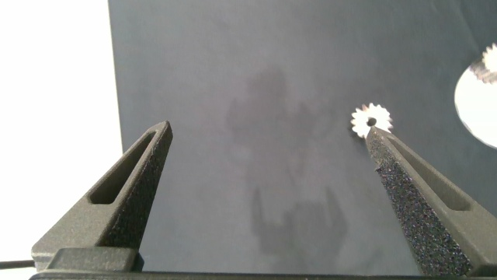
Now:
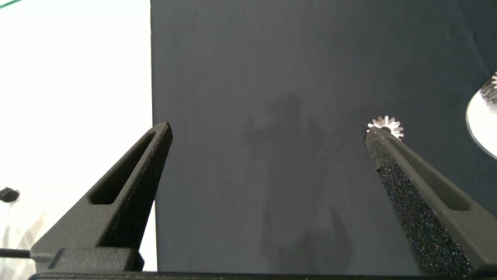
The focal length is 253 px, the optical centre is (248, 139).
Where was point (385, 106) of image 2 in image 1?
[370, 91]
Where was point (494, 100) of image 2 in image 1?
[483, 79]
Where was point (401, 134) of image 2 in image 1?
[390, 125]
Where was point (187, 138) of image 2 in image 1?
hidden
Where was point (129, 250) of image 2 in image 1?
on the gripper
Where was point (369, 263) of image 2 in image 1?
[359, 262]
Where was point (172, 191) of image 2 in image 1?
hidden
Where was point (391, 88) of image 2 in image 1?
[376, 71]
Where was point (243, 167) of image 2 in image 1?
[220, 168]
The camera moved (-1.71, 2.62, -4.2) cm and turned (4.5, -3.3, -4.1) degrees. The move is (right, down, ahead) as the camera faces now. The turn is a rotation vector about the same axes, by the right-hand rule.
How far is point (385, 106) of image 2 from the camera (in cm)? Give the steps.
In image 1: (370, 91)
Lens distortion: small
Without the rotation = (370, 91) rotated by (-4.5, 3.3, 4.1) degrees = (390, 120)
Disparity in y = 120 - 106 = 14 px
Pixels from centre = 120 - 139 = -19 px
Depth = (focal length * move down - pixels from centre * move ahead) / disparity = (253 * 2.62 - (-19) * (-4.2)) / 14 = (662.86 - 79.8) / 14 = 583.06 / 14 = 41.6 cm
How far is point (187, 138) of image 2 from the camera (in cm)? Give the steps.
In image 1: hidden, so can't triangulate
Depth ~ 48.8 cm
